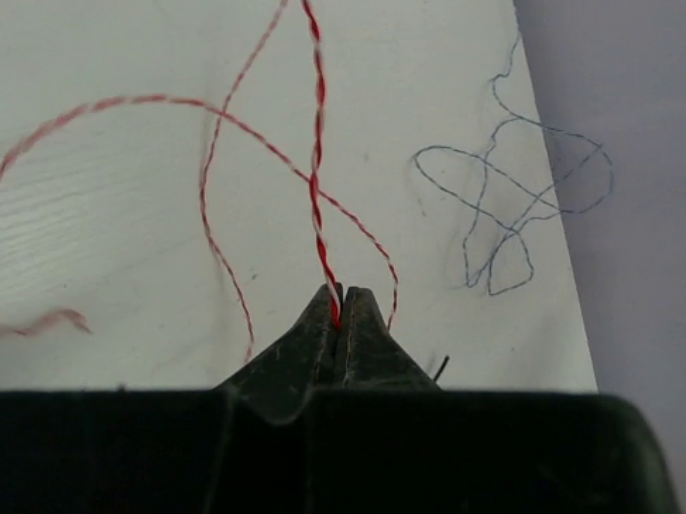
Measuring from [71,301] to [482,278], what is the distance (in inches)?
13.57

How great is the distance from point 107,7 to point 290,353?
211 millimetres

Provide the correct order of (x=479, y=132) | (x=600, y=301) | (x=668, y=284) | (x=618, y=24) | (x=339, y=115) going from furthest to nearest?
(x=600, y=301) > (x=668, y=284) > (x=618, y=24) > (x=479, y=132) > (x=339, y=115)

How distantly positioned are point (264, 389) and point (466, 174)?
0.420 metres

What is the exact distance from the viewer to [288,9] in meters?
0.322

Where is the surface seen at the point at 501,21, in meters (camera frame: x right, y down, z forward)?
(0.163, -0.240, 0.550)

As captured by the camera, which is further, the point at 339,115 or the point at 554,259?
the point at 554,259

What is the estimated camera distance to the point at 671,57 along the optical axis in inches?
21.50

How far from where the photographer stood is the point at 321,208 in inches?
13.14

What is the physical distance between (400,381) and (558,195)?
2.133ft

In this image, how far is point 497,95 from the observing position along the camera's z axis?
0.529 meters

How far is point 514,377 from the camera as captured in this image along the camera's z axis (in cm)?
51.7

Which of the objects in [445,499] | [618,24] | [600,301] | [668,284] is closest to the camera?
[445,499]

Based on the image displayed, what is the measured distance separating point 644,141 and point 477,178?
0.246 m

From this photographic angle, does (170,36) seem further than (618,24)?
No

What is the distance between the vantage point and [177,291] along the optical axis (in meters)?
0.258

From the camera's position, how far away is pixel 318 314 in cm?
11.9

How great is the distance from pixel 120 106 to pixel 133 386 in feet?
0.395

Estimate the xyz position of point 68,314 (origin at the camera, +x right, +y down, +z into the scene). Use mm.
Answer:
(-107, 22, 222)

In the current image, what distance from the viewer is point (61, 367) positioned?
0.219m

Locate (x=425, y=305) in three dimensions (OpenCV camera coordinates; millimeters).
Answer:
(62, 36, 411)

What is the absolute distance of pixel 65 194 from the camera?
0.223 m

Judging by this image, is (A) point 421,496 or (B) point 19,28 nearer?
(A) point 421,496
